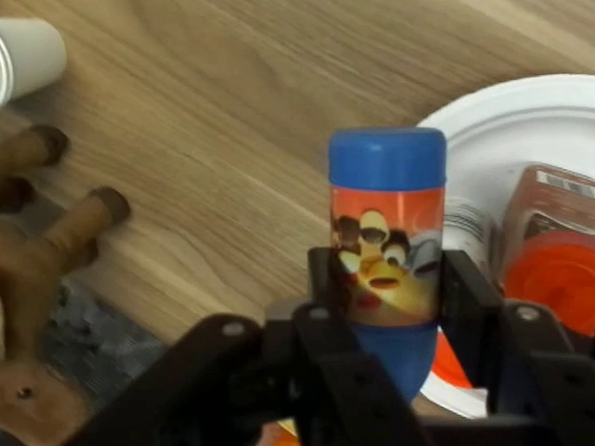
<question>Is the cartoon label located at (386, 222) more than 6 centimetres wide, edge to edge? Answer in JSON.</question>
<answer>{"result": false}</answer>
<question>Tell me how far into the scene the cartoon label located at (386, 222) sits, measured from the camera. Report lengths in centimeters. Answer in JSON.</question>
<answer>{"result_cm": 15.9}</answer>
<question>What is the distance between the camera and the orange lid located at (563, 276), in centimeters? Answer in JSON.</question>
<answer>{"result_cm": 23.0}</answer>
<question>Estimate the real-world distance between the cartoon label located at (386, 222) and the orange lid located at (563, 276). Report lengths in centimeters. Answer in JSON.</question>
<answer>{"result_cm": 11.1}</answer>
